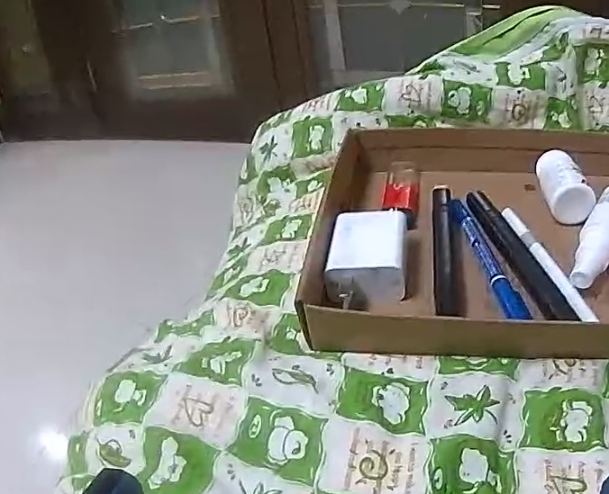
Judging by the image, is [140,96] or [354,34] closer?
[354,34]

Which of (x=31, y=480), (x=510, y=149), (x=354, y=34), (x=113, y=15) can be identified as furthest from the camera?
(x=113, y=15)

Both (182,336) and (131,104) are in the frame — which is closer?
(182,336)

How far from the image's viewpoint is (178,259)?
1.261 meters

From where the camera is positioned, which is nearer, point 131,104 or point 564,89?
point 564,89

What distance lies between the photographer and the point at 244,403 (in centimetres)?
26.9

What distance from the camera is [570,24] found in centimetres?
42.0

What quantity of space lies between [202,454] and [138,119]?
6.125 ft

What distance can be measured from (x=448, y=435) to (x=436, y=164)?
0.252 m

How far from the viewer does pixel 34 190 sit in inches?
71.37

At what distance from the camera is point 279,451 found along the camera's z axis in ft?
0.811

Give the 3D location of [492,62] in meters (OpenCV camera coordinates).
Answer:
(0.168, -0.175, 0.475)

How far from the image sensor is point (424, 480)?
0.732 ft

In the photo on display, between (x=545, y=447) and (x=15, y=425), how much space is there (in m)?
1.039

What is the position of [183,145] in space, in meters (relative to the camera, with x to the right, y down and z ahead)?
(-0.402, -0.339, 1.788)

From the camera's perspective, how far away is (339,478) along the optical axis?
232 mm

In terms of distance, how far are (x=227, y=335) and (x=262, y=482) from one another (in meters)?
0.105

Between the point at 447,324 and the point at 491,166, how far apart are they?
8.07 inches

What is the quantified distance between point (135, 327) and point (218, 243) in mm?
292

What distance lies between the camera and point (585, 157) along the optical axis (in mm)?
401

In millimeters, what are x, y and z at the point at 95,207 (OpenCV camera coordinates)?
(-624, -128, 1572)

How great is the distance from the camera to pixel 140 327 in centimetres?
108.6

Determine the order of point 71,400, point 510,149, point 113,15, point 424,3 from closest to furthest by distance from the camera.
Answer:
1. point 510,149
2. point 71,400
3. point 424,3
4. point 113,15
